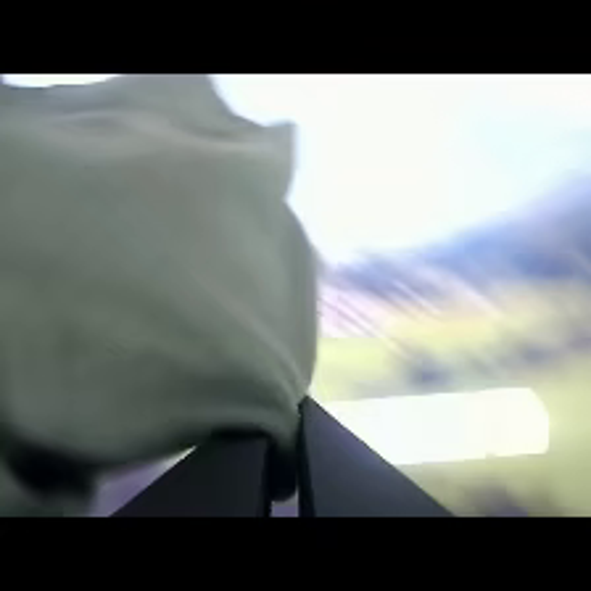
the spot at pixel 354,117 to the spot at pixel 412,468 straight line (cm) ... 21.9
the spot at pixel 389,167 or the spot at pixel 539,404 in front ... spot at pixel 389,167
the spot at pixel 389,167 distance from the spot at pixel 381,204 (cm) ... 2.2
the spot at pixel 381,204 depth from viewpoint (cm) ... 37.6
